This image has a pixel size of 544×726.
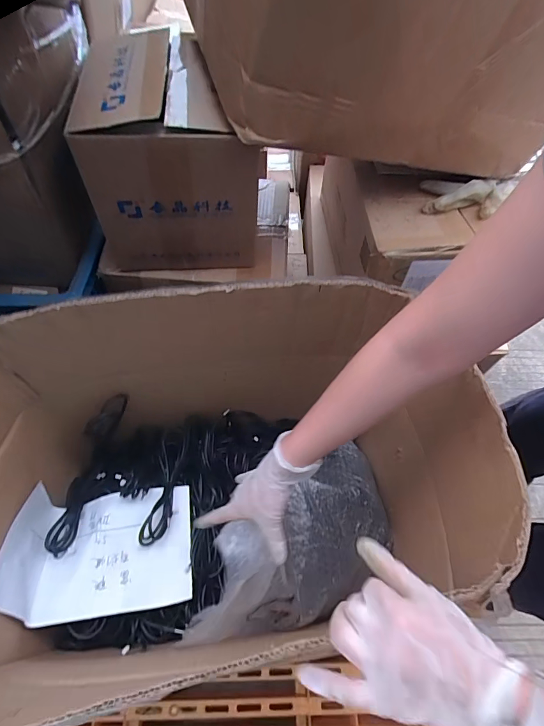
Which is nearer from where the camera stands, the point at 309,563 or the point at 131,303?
the point at 131,303

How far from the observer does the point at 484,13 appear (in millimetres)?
347

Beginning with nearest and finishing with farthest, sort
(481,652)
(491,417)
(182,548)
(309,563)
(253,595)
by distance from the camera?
(481,652) < (491,417) < (253,595) < (309,563) < (182,548)

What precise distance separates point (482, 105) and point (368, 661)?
547mm

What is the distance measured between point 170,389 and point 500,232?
1.686 feet

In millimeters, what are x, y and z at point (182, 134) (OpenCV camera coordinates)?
(-97, -250, 424)

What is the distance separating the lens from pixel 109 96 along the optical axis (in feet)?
1.418

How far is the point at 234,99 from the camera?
386mm

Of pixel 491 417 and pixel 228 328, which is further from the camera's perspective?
pixel 228 328

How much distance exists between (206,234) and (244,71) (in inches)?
8.49

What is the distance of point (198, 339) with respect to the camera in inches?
20.78

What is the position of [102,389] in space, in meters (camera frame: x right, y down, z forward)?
(-0.258, 0.040, 0.591)

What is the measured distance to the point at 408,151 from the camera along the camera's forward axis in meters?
0.468

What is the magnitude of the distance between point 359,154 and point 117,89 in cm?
28.5

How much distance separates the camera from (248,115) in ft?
1.287

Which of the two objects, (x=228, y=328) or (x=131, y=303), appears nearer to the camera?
(x=131, y=303)

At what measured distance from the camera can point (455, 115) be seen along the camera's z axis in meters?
0.437

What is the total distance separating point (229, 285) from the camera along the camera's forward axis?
1.460 feet

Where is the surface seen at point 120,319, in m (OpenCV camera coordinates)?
(-0.180, -0.051, 0.463)

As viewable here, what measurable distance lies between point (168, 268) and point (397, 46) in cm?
39.6

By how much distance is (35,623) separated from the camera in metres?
0.495

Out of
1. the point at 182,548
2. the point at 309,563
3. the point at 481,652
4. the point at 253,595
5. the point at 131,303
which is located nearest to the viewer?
the point at 481,652

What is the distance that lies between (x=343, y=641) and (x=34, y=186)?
558 millimetres
